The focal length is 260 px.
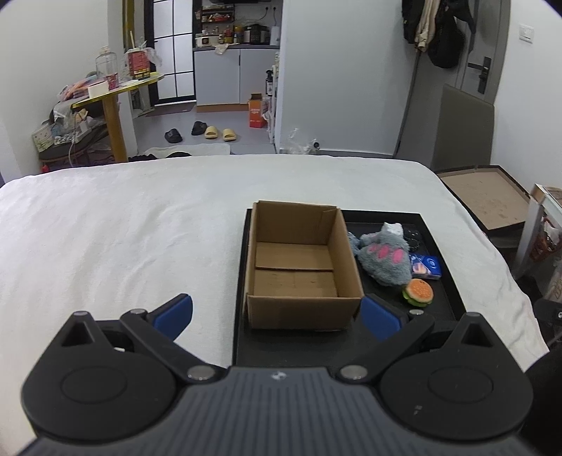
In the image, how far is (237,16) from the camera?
2.206 m

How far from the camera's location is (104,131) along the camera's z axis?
1210 mm

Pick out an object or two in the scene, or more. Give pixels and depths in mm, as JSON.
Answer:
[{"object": "blue tissue pack", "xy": [427, 267], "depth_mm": 465}, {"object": "yellow table", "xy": [113, 105], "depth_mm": 962}, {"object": "empty open cardboard box", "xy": [299, 270], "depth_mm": 465}, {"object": "black tray", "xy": [446, 302], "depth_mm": 425}, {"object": "burger plush", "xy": [418, 293], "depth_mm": 409}]

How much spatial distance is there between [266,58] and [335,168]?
7.255ft

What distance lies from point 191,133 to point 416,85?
6.166ft

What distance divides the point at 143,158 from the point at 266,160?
1264 millimetres

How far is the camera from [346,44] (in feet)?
4.325

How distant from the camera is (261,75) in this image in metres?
2.403

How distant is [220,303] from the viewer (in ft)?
1.384

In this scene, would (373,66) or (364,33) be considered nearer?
(364,33)

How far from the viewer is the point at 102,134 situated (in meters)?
1.199

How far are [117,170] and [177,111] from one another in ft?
7.749

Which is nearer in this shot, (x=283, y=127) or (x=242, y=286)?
(x=242, y=286)

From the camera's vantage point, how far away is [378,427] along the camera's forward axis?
0.040 meters

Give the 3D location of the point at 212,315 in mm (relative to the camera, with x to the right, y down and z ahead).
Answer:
(-106, 134, 405)

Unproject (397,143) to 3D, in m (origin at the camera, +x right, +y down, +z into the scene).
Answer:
(0.940, -0.710, 1.812)

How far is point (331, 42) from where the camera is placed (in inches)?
52.04
